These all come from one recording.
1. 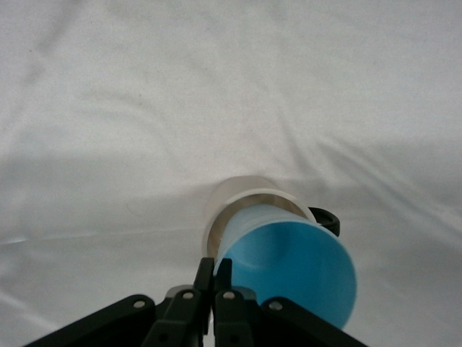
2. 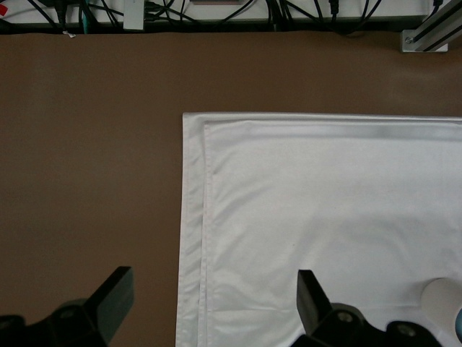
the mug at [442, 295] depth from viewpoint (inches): 18.5
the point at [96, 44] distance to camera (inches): 21.1
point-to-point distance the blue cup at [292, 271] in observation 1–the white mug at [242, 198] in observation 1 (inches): 3.2
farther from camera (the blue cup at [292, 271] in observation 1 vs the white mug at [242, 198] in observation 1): white mug
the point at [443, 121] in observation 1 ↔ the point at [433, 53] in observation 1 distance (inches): 2.9
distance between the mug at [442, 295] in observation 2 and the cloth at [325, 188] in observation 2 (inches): 10.2
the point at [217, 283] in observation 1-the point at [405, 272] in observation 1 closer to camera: point at [217, 283] in observation 1
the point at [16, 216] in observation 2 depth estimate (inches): 21.1
